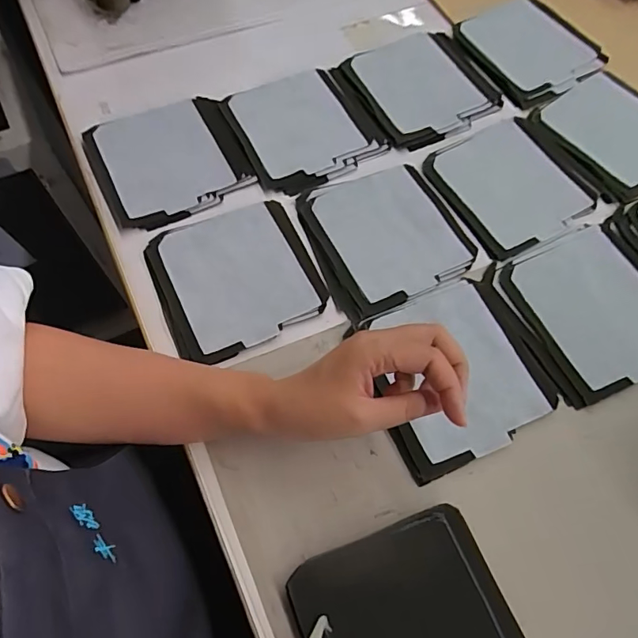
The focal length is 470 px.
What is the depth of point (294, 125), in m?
0.483
